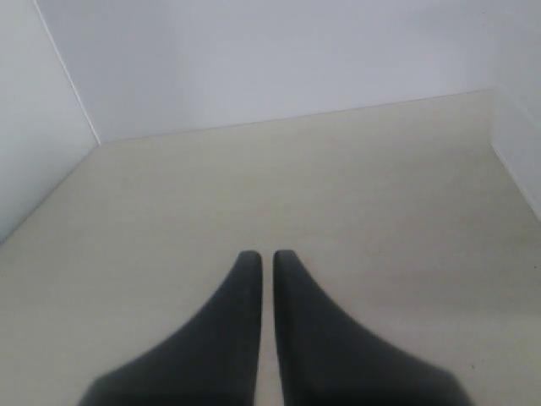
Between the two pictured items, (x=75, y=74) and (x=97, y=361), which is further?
(x=75, y=74)

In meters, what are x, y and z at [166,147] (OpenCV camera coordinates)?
(-0.162, -0.058, 0.661)

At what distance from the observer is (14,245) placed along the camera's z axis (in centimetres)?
50.1

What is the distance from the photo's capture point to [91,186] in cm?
59.5

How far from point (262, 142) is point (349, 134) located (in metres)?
0.125

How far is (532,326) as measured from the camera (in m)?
0.285

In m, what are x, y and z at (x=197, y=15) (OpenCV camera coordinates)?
(-0.100, -0.235, 0.585)

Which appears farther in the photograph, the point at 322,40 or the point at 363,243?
the point at 322,40

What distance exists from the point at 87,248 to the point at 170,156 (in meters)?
0.207

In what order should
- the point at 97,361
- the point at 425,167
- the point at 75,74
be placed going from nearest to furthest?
1. the point at 97,361
2. the point at 425,167
3. the point at 75,74

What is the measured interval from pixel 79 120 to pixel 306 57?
0.376 metres

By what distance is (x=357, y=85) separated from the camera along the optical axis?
0.622 m

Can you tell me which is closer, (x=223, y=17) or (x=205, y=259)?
(x=205, y=259)

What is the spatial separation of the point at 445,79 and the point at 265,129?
0.273m

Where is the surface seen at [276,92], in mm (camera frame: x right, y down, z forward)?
(12, -141, 639)

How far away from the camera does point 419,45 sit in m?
0.582

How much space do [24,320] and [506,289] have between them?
1.353ft

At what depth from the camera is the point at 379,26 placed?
57.3 centimetres

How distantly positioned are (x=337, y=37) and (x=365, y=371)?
1.896 feet

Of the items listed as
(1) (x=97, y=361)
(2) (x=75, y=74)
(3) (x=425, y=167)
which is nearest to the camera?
(1) (x=97, y=361)

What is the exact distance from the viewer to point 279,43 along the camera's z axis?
59.8cm

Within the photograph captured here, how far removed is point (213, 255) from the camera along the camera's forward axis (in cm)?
41.2

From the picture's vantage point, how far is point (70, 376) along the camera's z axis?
0.324 meters
